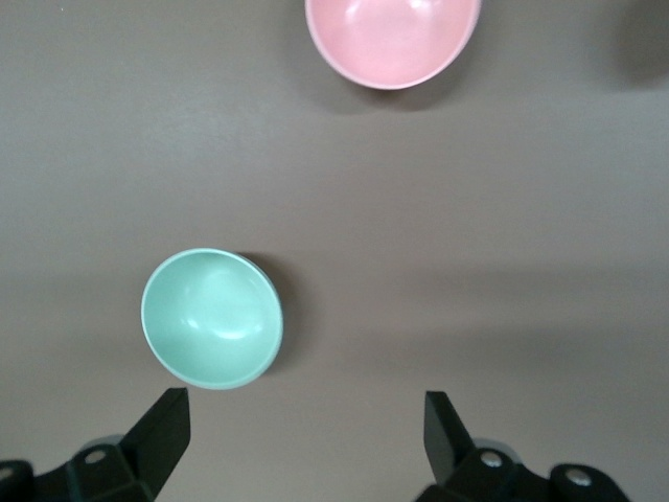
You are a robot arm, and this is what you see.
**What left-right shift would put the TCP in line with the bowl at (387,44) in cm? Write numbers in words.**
Right six centimetres.

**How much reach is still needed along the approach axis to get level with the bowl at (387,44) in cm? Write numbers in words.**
Twenty-two centimetres.

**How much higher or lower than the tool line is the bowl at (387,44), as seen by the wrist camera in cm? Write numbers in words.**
Up twenty-two centimetres.

